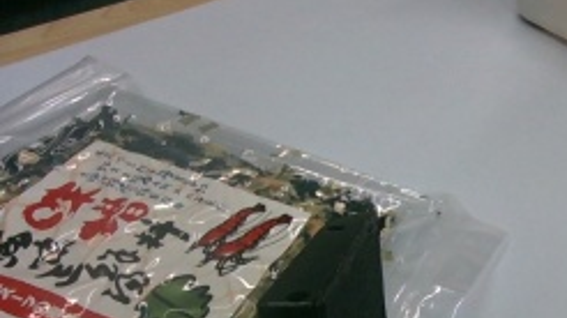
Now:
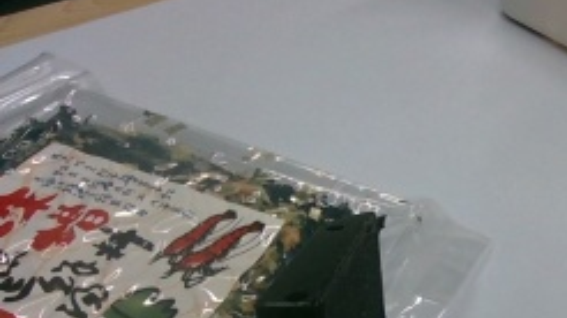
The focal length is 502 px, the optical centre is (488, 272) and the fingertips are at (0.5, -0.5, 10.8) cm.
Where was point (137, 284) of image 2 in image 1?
[175, 272]
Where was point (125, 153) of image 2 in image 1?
[162, 150]
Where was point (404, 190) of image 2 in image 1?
[426, 184]
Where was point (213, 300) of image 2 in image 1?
[245, 287]
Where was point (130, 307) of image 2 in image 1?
[169, 293]
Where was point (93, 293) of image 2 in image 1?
[135, 279]
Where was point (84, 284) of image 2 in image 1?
[127, 271]
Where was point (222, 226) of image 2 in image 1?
[252, 219]
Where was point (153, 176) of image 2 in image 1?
[188, 171]
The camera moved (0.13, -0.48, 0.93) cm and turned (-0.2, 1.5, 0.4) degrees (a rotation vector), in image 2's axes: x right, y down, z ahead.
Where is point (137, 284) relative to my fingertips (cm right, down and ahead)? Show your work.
Match in image 1: (175, 272)
Lens distortion: small
Without the rotation = (175, 272) rotated by (0.2, -1.5, -0.4) degrees = (156, 273)
Disparity in x = 156 - 137 = 19 px
Pixels from centre = 156 - 488 = -332 px
Depth = (focal length · move right - pixels from centre · move ahead) / disparity = (502 · 0.13 - (-332) · 0.93) / 19 = (65.26 - (-308.76)) / 19 = 374.02 / 19 = 19.7 cm
Right of the camera = (x - centre x) · depth / focal length = (137 - 488) · 19.7 / 502 = -13.8 cm
Down from the camera = (y - centre y) · depth / focal length = (284 - 272) · 19.7 / 502 = 0.5 cm
From the fingertips = (right, down, depth) - fingertips = (-13.8, 0.5, 19.7) - (0.5, -0.5, 10.8) = (-14.3, 1.0, 8.9) cm
Is that point where the fingertips would close? no
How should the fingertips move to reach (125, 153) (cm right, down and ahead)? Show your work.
Match in image 1: (162, 150)
Lens distortion: small
Without the rotation = (162, 150) rotated by (0.2, -1.5, -0.4) degrees = (142, 148)
Disparity in x = 142 - 125 = 17 px
Pixels from centre = 142 - 488 = -346 px
Depth = (focal length · move right - pixels from centre · move ahead) / disparity = (502 · 0.13 - (-346) · 0.93) / 17 = (65.26 - (-321.78)) / 17 = 387.04 / 17 = 22.8 cm
Right of the camera ≈ -16.7 cm
Down from the camera ≈ -5.5 cm
From the fingertips = (right, down, depth) - fingertips = (-16.7, -5.5, 22.8) - (0.5, -0.5, 10.8) = (-17.2, -5.0, 12.0) cm
Is that point where the fingertips would close? no
